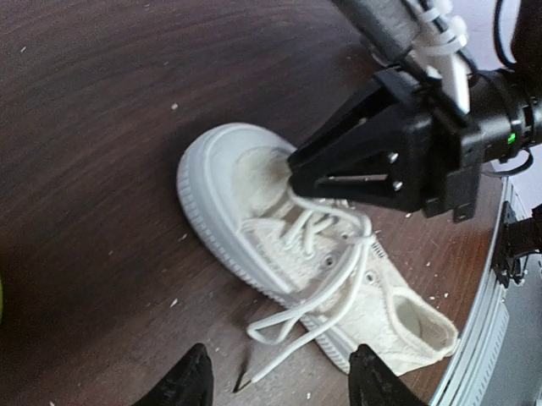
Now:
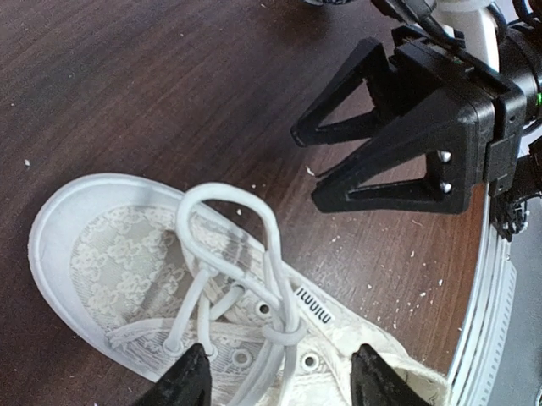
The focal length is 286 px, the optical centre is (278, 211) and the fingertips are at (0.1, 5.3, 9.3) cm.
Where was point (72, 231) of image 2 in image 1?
[239, 148]
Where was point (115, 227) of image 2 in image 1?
[263, 157]
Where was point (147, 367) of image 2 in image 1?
[263, 252]
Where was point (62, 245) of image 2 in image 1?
[229, 154]
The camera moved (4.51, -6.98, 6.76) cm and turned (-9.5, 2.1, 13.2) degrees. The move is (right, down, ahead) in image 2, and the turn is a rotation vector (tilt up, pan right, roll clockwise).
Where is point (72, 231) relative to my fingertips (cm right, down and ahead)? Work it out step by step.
Same point in image 1: (239, 148)
Lens distortion: too large to triangulate
Depth ~ 10.0 cm
Right of the camera ~ -8.8 cm
Down from the camera ~ 0.8 cm
Offset = (right, down, depth) - fingertips = (-8.8, 0.8, 10.0) - (0.1, 5.3, 9.3) = (-8.9, -4.5, 0.7) cm
Would closing now pinch that exact spot? no
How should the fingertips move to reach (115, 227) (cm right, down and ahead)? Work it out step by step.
Same point in image 1: (263, 157)
Lens distortion: too large to triangulate
Depth ~ 11.0 cm
Right of the camera ~ -7.0 cm
Down from the camera ~ 0.7 cm
Offset = (right, down, depth) - fingertips = (-7.0, 0.7, 11.0) - (0.1, 5.3, 9.3) = (-7.1, -4.6, 1.7) cm
Would closing now pinch that exact spot? no
